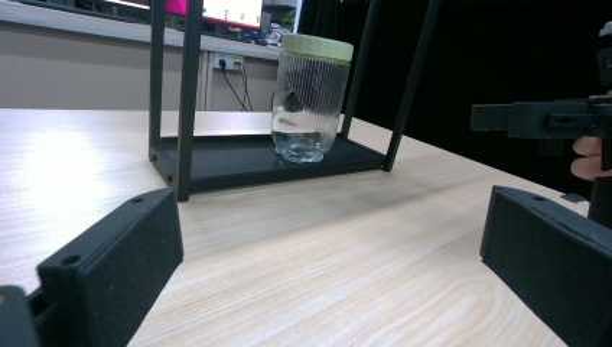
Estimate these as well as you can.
Say the depth of point 210,107. Measure in cm. -> 176.0 centimeters
Given 10 centimeters, is point 440,243 nearer the camera than that? -> No
Report the point-to-point distance between point 440,243 and point 210,107. Measure in cm. -> 167.4 centimeters
